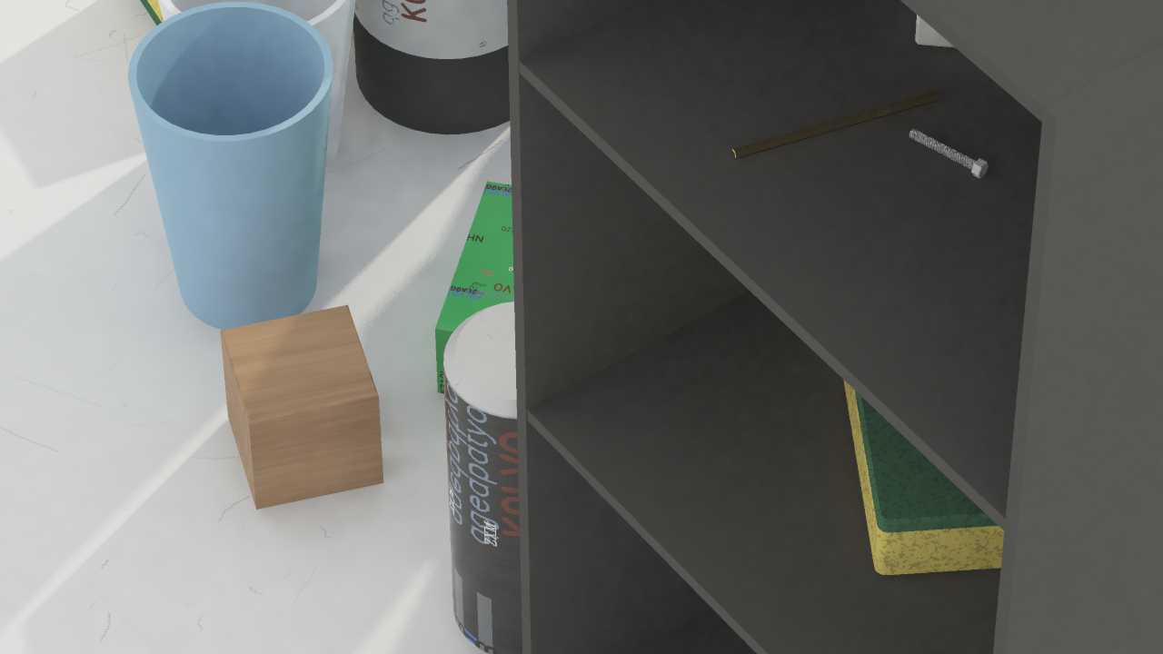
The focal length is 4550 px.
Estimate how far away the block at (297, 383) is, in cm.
163.4
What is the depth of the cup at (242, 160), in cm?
164.5
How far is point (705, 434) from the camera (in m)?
1.446
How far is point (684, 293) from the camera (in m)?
1.469
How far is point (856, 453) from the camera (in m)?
1.436
